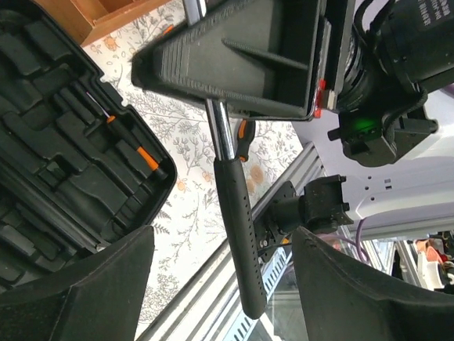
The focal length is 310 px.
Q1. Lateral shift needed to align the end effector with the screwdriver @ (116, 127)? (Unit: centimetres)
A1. Left by 12.3 cm.

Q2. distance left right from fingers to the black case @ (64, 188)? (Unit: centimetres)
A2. Left by 15.6 cm.

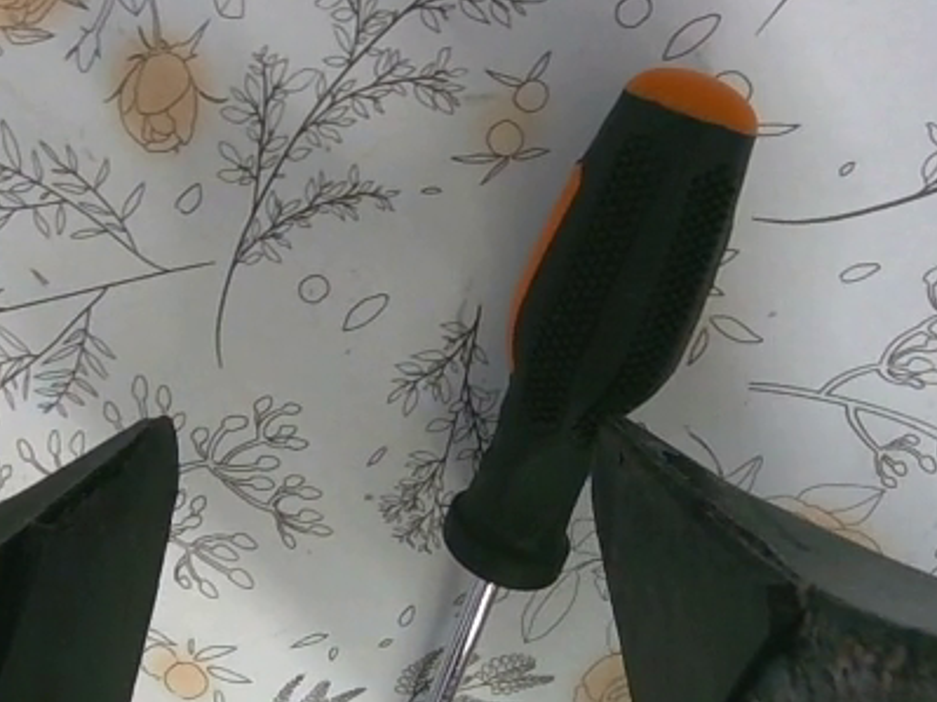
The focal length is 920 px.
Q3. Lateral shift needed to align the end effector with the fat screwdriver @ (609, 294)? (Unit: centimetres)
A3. Right by 3.6 cm.

